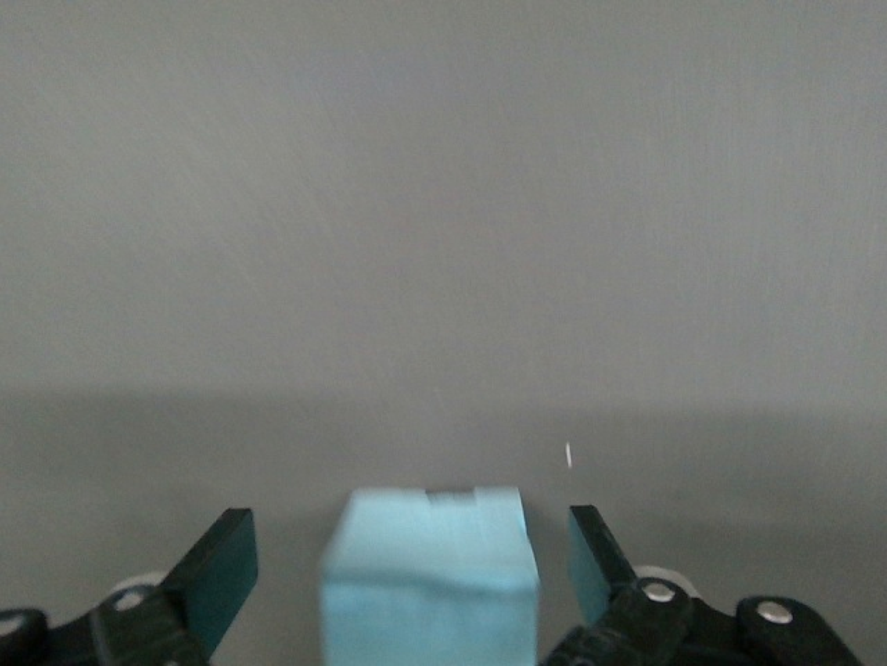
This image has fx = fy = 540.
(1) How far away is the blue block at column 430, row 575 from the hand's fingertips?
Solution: 12mm
